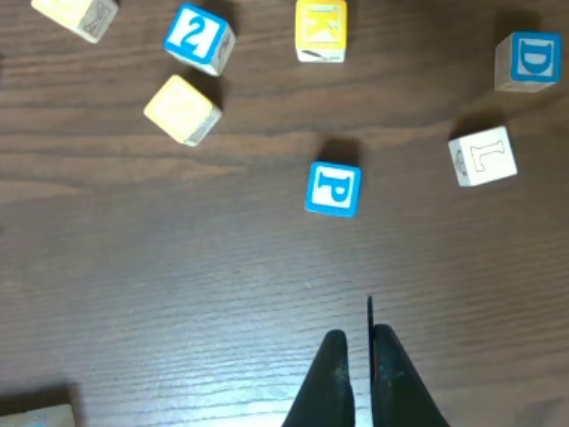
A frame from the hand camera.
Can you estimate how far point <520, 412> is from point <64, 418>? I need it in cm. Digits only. 29.5
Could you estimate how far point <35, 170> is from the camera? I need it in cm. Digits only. 33.5
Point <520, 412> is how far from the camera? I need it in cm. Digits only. 31.5
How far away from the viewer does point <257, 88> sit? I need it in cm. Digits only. 32.1
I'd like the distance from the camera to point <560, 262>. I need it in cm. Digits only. 30.9
